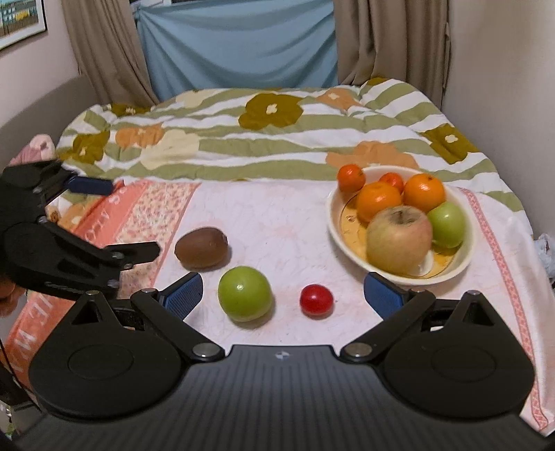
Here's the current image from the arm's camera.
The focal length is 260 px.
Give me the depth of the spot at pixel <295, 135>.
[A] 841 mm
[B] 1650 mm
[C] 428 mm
[A]
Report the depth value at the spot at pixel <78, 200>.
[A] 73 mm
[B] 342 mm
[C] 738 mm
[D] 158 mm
[C]
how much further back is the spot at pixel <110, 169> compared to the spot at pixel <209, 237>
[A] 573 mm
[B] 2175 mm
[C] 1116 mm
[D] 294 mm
[A]
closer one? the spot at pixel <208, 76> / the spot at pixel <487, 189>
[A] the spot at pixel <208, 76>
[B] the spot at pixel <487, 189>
[B]
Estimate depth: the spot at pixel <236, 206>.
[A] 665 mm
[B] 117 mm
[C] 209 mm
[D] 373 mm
[D]
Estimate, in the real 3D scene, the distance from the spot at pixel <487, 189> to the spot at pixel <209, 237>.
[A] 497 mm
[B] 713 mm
[B]
